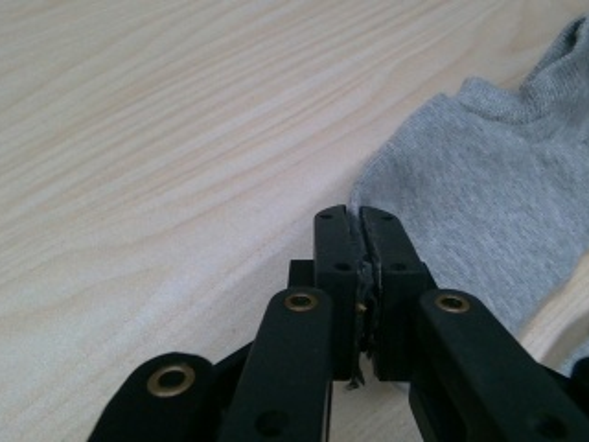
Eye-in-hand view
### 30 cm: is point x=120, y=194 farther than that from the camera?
no

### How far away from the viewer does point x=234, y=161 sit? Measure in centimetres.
approx. 16.6 cm

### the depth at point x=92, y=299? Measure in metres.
approx. 0.136 m

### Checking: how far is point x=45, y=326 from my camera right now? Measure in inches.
approx. 5.2 in

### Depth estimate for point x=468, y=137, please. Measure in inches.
approx. 5.7 in

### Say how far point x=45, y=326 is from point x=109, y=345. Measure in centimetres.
approx. 2.3 cm

